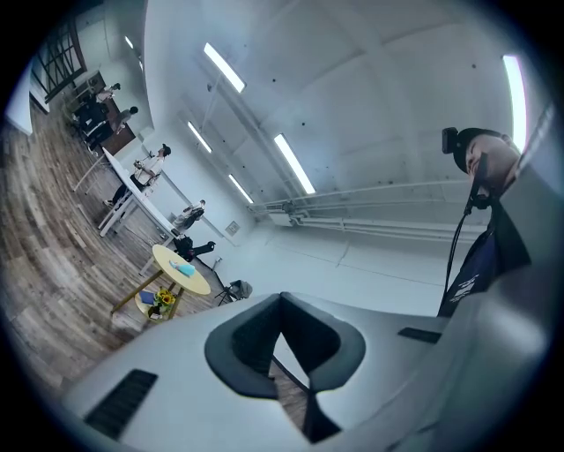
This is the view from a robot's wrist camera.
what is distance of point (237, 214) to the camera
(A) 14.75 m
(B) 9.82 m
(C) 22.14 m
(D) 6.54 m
(D) 6.54 m
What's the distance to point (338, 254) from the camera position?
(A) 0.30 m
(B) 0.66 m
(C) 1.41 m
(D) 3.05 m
(D) 3.05 m
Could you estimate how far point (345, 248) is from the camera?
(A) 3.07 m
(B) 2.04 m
(A) 3.07 m
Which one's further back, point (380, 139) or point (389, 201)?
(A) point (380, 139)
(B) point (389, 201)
(B) point (389, 201)
